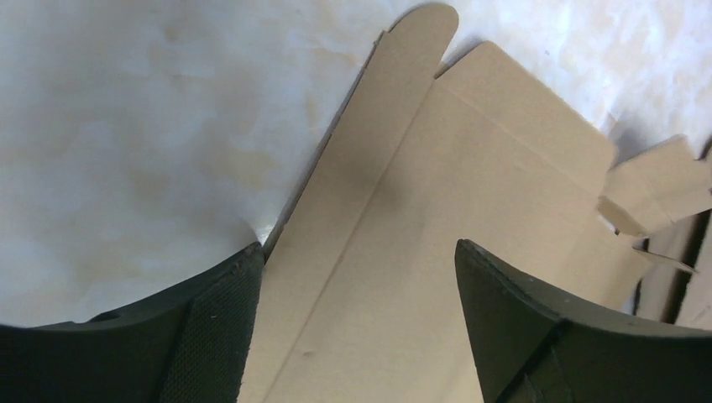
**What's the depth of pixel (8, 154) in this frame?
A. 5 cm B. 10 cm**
B

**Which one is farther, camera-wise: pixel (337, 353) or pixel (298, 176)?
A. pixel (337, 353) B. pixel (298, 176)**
A

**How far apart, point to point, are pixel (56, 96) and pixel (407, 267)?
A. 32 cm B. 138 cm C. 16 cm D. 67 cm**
C

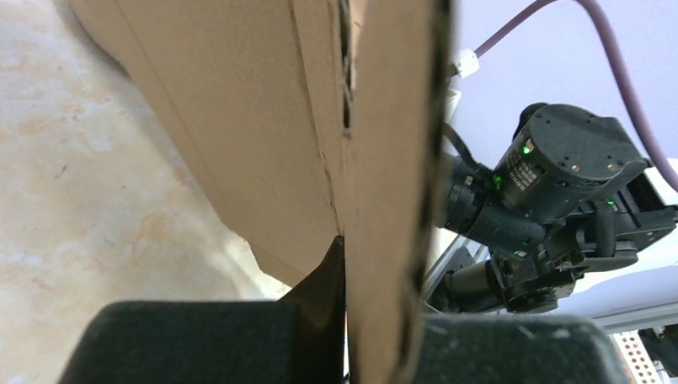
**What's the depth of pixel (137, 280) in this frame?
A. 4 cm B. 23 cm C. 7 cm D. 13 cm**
B

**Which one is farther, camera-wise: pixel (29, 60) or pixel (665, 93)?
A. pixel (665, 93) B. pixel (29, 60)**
A

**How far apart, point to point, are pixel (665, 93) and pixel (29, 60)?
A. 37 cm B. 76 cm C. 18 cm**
B

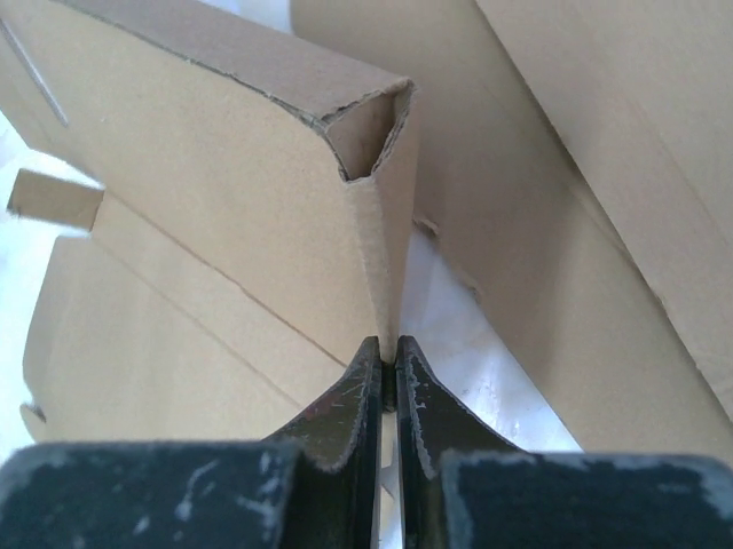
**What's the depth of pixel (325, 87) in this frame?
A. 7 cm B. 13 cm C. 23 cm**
B

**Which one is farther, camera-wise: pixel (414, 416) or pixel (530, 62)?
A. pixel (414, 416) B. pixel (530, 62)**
B

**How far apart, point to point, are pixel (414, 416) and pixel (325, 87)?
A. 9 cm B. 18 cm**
A

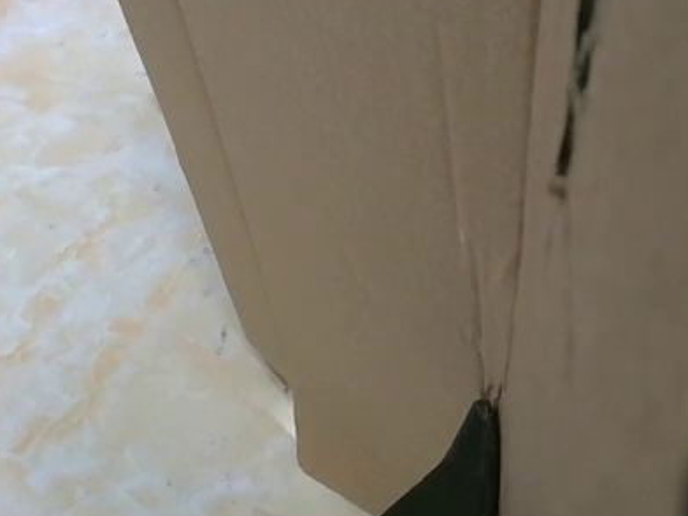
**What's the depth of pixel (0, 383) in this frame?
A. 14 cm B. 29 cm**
B

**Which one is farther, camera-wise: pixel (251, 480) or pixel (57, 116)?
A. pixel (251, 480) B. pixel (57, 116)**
B

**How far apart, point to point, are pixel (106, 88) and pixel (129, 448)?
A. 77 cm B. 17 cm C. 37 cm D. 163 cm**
B

